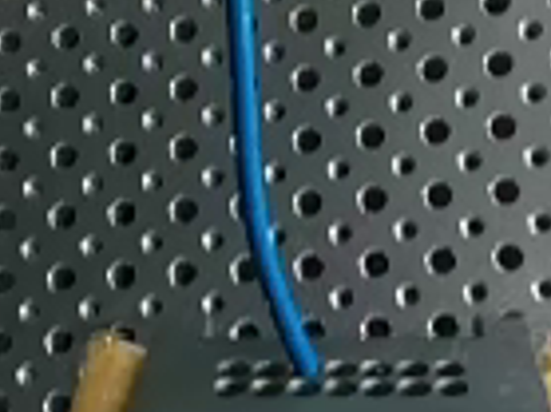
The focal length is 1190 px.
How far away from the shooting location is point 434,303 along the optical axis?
1.151 ft

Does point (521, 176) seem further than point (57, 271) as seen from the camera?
No

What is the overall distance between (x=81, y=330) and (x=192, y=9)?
0.355 feet

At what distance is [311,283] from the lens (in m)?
0.361

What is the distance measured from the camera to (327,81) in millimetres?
371

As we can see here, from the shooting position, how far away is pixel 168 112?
38.1cm

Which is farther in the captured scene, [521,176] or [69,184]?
[69,184]

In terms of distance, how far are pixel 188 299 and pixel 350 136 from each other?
0.232 feet

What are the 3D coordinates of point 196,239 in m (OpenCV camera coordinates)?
(-0.025, 0.010, 0.371)

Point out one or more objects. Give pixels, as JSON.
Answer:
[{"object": "blue cable", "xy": [239, 41]}]

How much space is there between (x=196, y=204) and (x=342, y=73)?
6.1 cm

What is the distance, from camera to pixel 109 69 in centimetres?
38.8

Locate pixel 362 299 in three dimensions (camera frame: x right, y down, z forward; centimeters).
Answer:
(2.6, 2.8, 35.6)

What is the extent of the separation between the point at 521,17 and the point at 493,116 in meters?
0.032

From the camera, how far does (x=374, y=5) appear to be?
1.228 ft

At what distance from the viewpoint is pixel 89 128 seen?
15.31 inches

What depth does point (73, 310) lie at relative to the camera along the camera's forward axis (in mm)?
375
